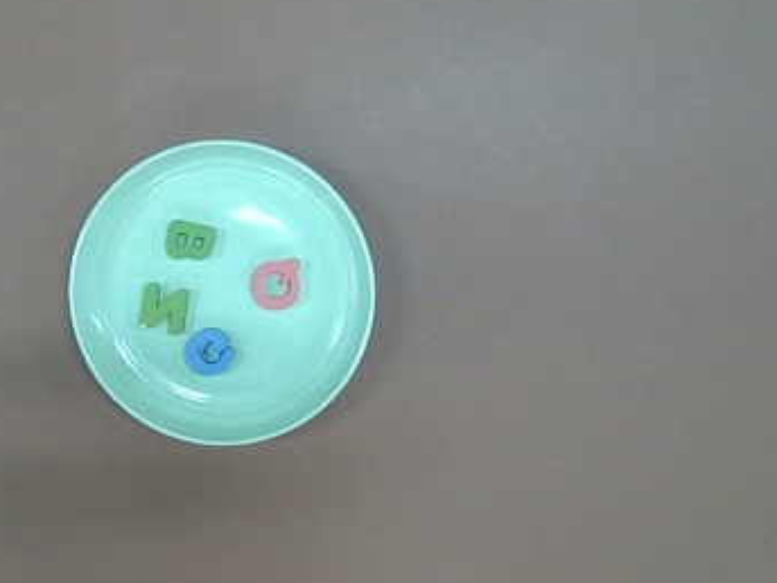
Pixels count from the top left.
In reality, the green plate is 197 mm wide.
